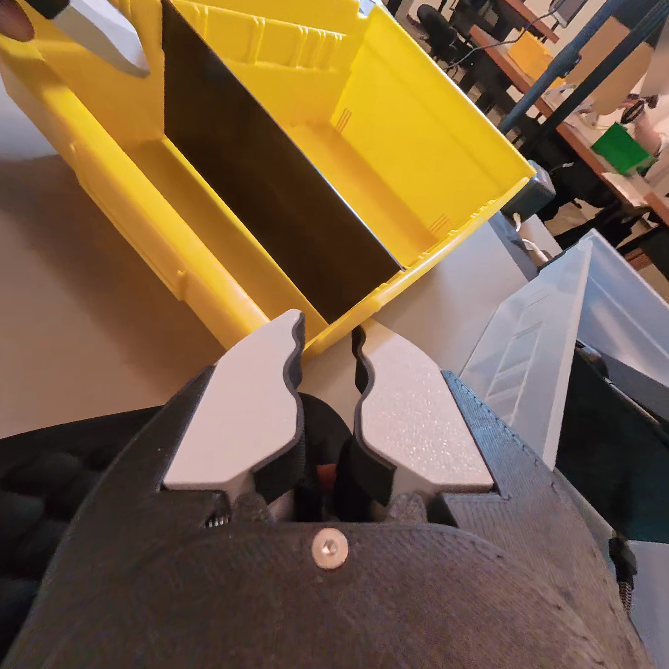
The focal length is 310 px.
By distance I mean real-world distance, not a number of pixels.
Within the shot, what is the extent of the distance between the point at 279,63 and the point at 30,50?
17.1 cm

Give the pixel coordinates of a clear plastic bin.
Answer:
(551, 346)

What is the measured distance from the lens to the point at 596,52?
1.342m

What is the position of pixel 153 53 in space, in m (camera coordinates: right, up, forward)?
(-0.105, 0.162, 0.177)

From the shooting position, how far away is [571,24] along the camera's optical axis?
2053 millimetres

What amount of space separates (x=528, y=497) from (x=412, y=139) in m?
0.343

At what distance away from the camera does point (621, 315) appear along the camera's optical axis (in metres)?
0.293

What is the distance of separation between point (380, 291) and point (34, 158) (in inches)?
8.42

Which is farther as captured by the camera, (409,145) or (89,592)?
(409,145)

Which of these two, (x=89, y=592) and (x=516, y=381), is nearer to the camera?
(x=89, y=592)

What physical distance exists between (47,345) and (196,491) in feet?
0.424

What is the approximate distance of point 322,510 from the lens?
142 mm

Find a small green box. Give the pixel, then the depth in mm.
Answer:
[621,150], 1361 mm

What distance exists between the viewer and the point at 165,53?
0.581ft

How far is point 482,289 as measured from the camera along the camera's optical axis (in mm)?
349

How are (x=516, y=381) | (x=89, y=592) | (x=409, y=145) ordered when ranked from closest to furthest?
(x=89, y=592), (x=516, y=381), (x=409, y=145)

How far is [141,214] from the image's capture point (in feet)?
0.420

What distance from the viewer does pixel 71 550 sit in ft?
0.170

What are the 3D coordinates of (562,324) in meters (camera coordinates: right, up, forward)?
(0.125, 0.005, 0.172)
